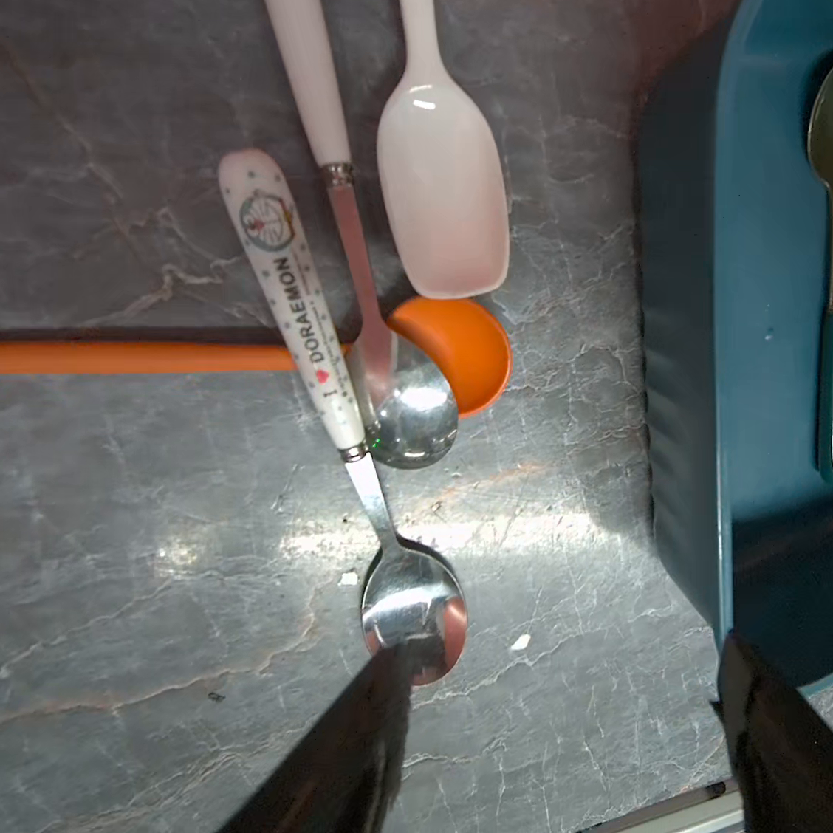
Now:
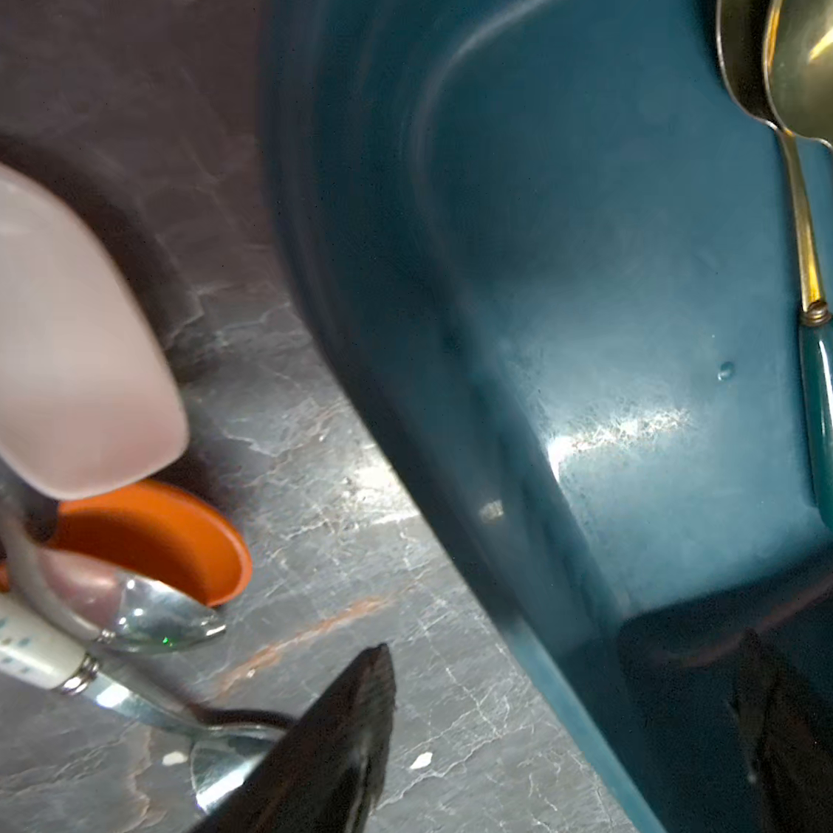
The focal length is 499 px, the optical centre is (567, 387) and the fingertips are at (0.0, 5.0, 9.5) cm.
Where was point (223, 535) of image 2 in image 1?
[506, 354]
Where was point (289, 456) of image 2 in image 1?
[522, 327]
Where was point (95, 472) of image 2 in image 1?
[446, 283]
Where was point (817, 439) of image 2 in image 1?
[826, 400]
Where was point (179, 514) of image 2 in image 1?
[478, 331]
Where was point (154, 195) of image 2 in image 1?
[512, 133]
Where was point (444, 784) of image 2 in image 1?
[530, 675]
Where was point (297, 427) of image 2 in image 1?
[534, 307]
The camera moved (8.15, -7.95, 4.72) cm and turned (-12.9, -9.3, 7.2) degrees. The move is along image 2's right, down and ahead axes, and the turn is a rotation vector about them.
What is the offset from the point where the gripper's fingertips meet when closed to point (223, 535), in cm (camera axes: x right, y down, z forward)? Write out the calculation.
Same point in image 1: (506, 354)
Lens distortion: small
Without the rotation = (506, 354) rotated by (12.9, 9.3, -7.2) degrees = (576, 241)
Parallax in x = 576 − 223 = 353 px
Pixels from centre = 576 − 567 = 9 px
Depth = (focal length × move right − pixels from centre × move ahead) ÷ parallax = (499 × 8.15 − 9 × 4.72) ÷ 353 = (4066.85 − 42.48) ÷ 353 = 4024.37 ÷ 353 = 11.4 cm
Right of the camera ≈ -7.9 cm
Down from the camera ≈ 3.2 cm
From the fingertips = (right, down, depth) − fingertips = (-7.9, 3.2, 11.4) − (0.0, 5.0, 9.5) = (-7.9, -1.8, 1.9) cm
Between the fingers? no
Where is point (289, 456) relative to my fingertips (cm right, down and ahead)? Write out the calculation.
Same point in image 1: (522, 327)
Lens distortion: small
Without the rotation = (522, 327) rotated by (12.9, 9.3, -7.2) degrees = (588, 210)
Parallax in x = 588 − 289 = 299 px
Pixels from centre = 588 − 567 = 21 px
Depth = (focal length × move right − pixels from centre × move ahead) ÷ parallax = (499 × 8.15 − 21 × 4.72) ÷ 299 = (4066.85 − 99.12) ÷ 299 = 3967.73 ÷ 299 = 13.3 cm
Right of the camera = (x − centre x) × depth ÷ focal length = (289 − 567) × 13.3 ÷ 499 = -7.4 cm
Down from the camera = (y − centre y) × depth ÷ focal length = (456 − 387) × 13.3 ÷ 499 = 1.8 cm
From the fingertips = (right, down, depth) − fingertips = (-7.4, 1.8, 13.3) − (0.0, 5.0, 9.5) = (-7.4, -3.2, 3.8) cm
Between the fingers? no
